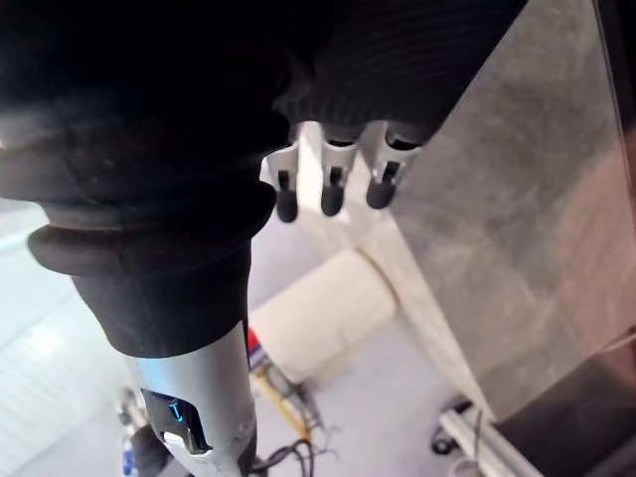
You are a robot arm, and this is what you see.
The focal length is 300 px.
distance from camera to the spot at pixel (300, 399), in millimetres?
Estimated at 638 millimetres.
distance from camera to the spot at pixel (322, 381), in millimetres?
Estimated at 755 millimetres.
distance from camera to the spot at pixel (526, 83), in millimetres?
Estimated at 173 millimetres.
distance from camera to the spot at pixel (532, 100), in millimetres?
Estimated at 178 millimetres.
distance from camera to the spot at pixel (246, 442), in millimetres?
Estimated at 89 millimetres.
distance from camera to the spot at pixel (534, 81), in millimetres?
Estimated at 174 millimetres.
